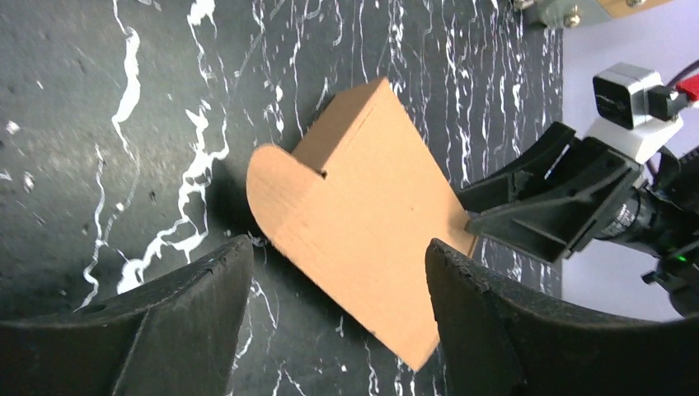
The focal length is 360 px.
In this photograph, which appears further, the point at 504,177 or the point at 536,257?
the point at 504,177

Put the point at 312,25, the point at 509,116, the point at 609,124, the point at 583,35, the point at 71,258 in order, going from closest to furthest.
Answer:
the point at 71,258
the point at 312,25
the point at 609,124
the point at 509,116
the point at 583,35

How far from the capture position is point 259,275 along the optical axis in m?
0.236

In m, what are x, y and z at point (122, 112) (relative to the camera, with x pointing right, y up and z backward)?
(-0.114, 0.046, -0.182)

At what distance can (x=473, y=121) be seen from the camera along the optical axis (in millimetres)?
444

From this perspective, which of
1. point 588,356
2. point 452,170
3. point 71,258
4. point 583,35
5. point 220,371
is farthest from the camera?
point 583,35

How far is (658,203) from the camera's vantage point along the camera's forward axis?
1.007ft

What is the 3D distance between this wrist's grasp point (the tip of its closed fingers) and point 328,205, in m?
0.065

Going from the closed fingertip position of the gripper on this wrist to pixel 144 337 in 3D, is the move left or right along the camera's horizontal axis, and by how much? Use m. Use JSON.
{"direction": "left", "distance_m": 0.036}

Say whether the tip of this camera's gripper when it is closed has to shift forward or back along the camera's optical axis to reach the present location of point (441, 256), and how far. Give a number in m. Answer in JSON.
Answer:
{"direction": "back", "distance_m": 0.025}

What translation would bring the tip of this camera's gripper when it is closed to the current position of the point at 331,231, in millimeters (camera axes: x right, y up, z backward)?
(-4, 0, -65)

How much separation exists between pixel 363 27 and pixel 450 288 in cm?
26.3

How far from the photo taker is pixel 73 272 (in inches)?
6.58

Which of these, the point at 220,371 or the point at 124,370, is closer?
the point at 124,370

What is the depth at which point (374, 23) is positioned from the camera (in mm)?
317

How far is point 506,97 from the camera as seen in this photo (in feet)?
1.690

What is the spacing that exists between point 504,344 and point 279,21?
245mm

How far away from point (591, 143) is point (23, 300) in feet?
1.270

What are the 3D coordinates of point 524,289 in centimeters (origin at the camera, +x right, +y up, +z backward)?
(4.6, -2.2, -9.0)

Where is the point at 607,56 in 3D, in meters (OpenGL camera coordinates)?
(0.521, 0.285, -0.693)

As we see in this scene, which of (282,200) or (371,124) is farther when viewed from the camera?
(371,124)

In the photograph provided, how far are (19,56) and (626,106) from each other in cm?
37.8

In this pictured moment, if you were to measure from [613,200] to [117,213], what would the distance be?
339 millimetres

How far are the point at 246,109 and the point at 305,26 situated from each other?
0.280 ft

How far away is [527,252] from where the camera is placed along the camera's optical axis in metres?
0.300

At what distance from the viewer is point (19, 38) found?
0.155 metres

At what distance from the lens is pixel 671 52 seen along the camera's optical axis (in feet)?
2.054
